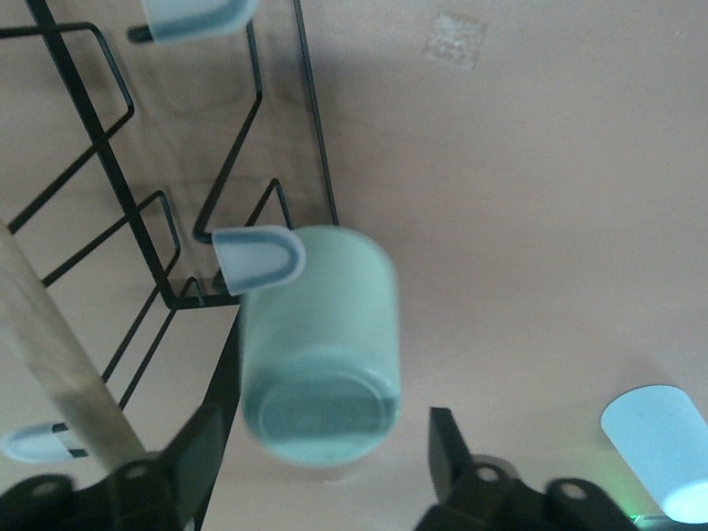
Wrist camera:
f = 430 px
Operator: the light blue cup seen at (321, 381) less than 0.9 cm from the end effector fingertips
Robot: nope
